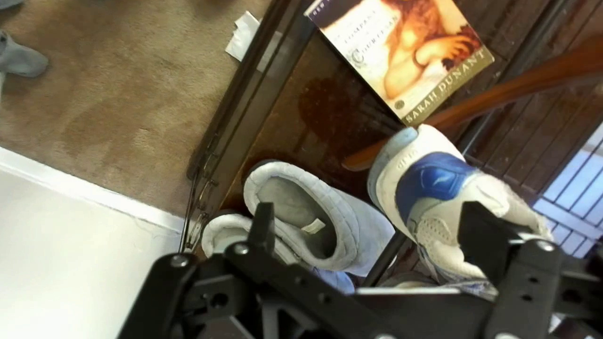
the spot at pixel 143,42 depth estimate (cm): 106
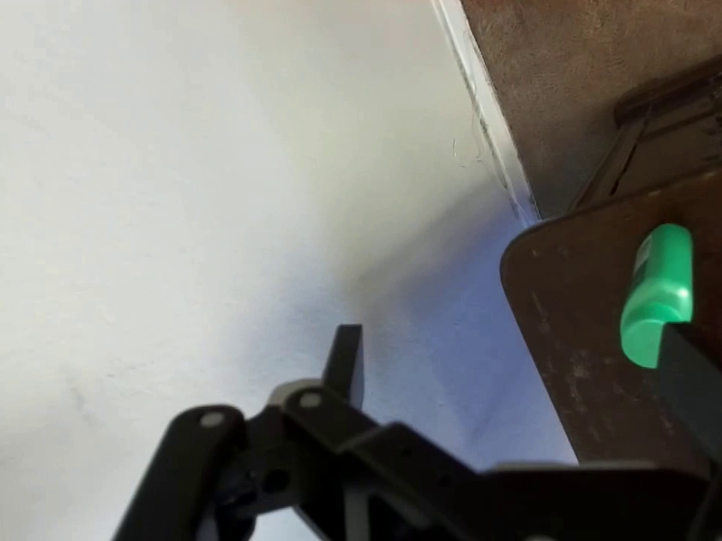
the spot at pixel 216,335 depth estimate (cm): 46
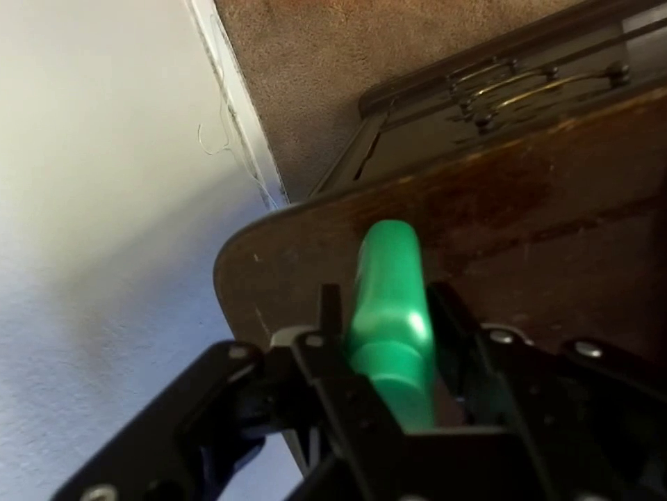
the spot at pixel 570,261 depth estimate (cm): 20
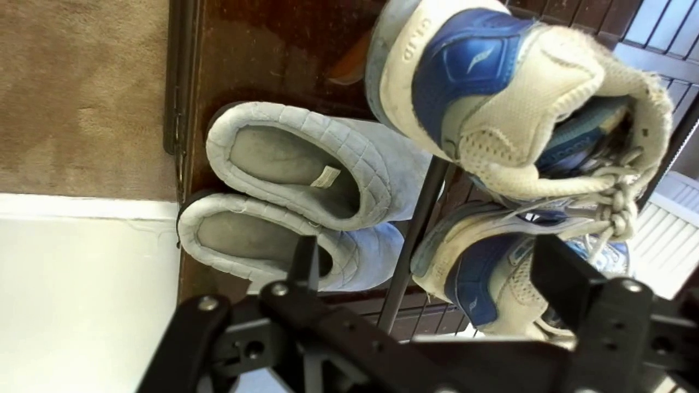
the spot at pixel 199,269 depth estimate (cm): 44
